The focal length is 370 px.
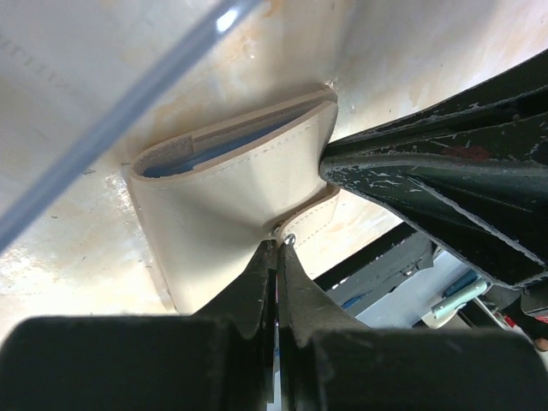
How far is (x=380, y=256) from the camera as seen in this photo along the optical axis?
0.320m

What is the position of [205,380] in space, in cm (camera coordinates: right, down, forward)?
(-0.6, 1.4, 3.0)

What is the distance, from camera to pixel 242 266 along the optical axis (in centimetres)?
15.7

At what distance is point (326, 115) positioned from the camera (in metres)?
0.129

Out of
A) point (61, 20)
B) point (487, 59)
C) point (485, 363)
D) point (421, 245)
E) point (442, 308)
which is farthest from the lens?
point (442, 308)

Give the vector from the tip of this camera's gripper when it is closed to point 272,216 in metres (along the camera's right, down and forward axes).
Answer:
(-0.001, -0.015, -0.006)

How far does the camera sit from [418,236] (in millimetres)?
341

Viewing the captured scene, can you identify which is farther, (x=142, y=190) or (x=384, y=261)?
(x=384, y=261)

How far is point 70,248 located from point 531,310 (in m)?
0.152

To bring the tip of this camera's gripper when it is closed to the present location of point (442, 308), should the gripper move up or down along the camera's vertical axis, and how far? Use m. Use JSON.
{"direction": "down", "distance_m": 0.170}

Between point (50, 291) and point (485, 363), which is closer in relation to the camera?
point (485, 363)

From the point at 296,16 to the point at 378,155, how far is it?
4.9 centimetres

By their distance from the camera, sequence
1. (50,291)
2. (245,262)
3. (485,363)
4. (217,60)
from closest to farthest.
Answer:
(485,363) → (217,60) → (50,291) → (245,262)

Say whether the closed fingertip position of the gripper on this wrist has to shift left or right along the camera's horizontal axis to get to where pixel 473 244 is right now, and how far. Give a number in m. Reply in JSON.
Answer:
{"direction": "right", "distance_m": 0.070}

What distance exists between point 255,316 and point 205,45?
0.070 m

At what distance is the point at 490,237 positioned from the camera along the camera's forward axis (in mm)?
130

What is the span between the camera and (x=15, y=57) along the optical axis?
0.249 feet

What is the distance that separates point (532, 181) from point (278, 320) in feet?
0.267

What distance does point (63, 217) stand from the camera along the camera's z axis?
110 mm

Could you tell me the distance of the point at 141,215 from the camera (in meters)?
0.118

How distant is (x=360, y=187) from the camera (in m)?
0.140

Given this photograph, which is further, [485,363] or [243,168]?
[243,168]

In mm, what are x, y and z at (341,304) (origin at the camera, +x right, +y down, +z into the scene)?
(64, 95, 353)

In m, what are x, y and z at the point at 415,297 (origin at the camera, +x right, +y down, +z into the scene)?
(0.213, 0.138, 0.554)

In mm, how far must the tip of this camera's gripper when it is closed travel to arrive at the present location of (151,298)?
63

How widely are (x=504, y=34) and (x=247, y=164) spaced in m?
0.157

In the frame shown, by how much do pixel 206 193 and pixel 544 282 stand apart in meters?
0.111
